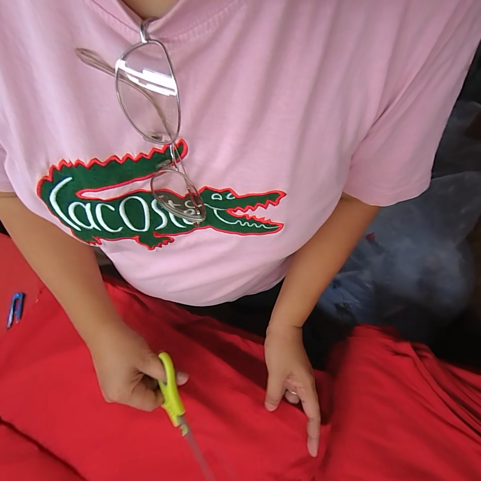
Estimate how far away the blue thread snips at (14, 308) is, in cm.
54.1
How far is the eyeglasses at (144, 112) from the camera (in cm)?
18.5
